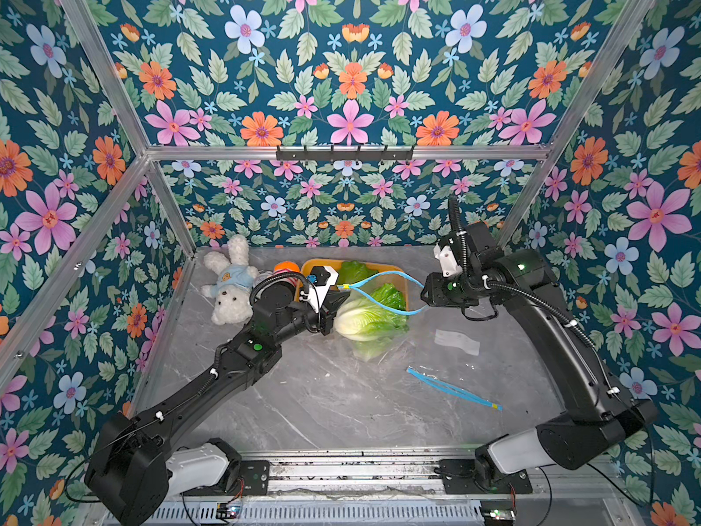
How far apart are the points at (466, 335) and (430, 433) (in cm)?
31.8
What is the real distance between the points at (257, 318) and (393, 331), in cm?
31.3
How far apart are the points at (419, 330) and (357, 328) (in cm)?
33.8
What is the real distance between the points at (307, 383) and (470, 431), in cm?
44.2
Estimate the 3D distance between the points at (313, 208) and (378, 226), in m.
0.25
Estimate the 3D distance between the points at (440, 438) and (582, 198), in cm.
73.7
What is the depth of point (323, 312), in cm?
63.7
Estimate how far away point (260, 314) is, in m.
0.56
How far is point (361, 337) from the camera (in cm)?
76.6
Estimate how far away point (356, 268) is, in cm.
103.8
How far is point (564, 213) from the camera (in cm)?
92.5
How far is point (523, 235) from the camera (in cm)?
111.5
